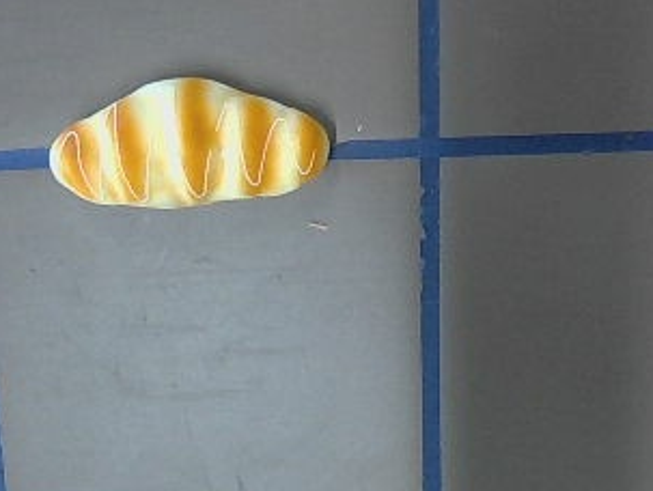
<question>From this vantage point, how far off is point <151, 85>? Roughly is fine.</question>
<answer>Close to 49 cm.</answer>
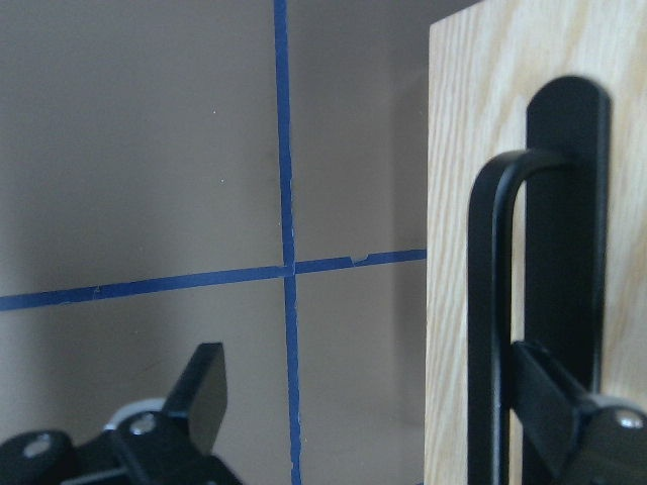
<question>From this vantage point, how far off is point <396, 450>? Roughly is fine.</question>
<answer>Close to 45 cm.</answer>
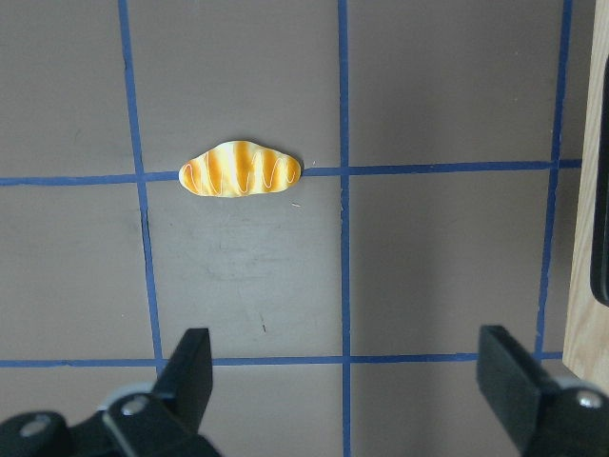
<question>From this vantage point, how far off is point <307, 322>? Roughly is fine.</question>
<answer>Close to 56 cm.</answer>
